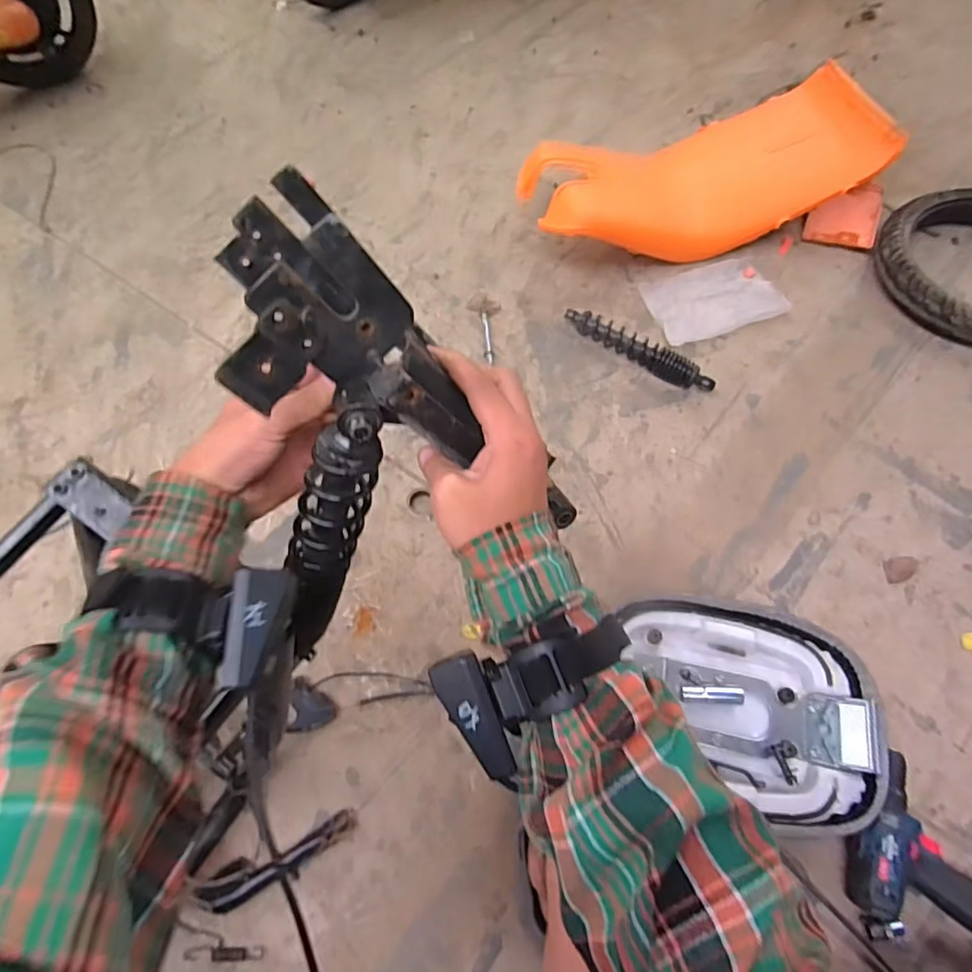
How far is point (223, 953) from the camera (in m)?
0.678
